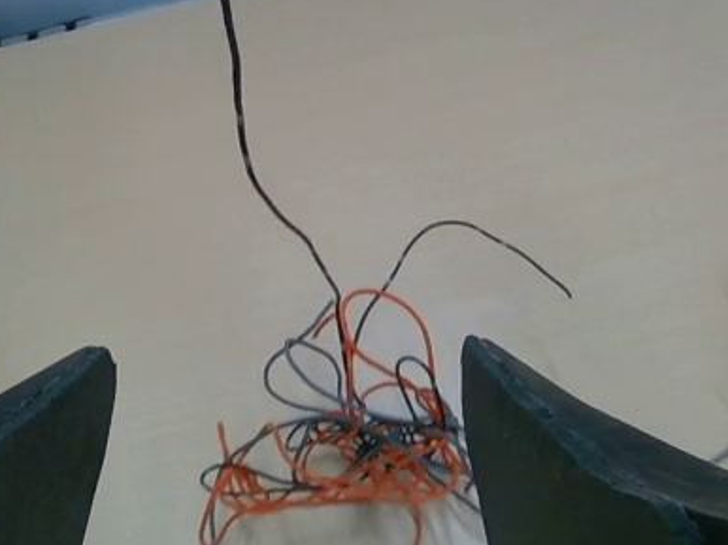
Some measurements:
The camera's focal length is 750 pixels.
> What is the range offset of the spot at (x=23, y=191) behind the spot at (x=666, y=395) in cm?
about 9.9 cm
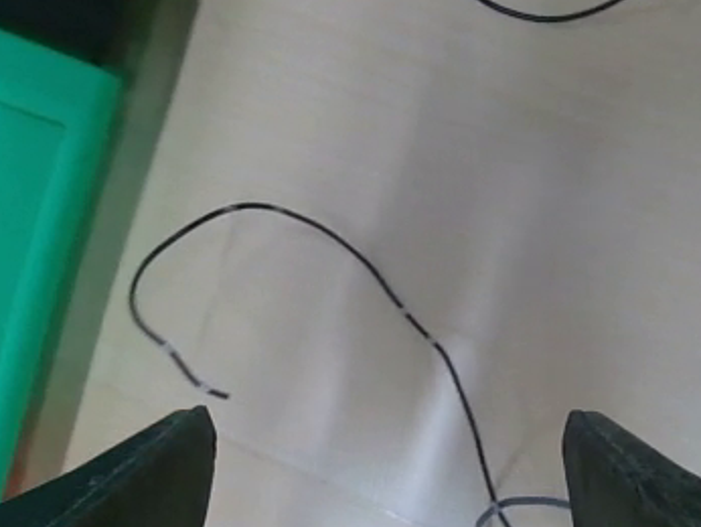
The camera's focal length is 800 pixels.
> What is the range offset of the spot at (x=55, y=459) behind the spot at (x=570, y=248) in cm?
about 4.0 cm
